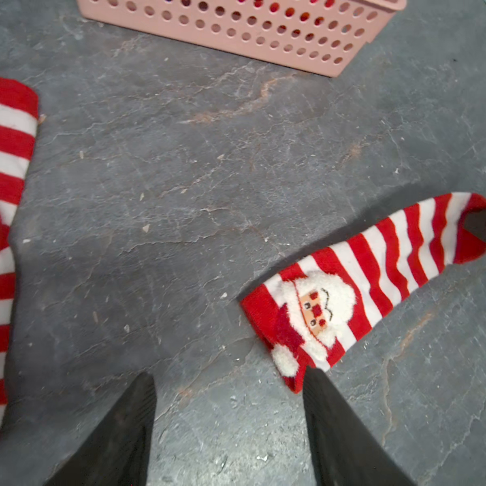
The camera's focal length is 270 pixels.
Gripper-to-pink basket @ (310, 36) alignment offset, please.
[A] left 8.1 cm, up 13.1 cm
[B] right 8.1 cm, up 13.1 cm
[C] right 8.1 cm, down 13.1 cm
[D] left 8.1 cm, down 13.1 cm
[B]
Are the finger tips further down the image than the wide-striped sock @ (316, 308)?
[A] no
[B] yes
[B]
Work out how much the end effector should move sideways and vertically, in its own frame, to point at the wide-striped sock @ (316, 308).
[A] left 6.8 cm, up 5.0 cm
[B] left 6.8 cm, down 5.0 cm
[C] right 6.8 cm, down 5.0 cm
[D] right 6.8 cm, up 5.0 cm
[C]
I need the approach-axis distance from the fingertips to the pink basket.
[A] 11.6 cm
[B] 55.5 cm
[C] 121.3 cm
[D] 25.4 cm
[D]
